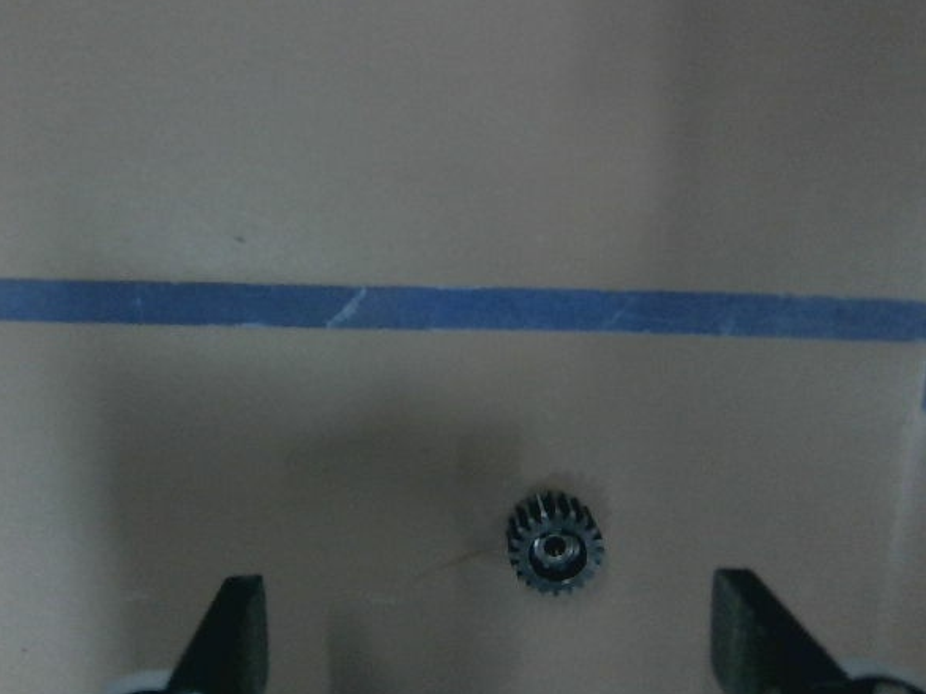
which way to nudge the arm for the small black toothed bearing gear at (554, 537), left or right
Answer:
right
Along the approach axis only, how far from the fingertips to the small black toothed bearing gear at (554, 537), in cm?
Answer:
1.2 cm
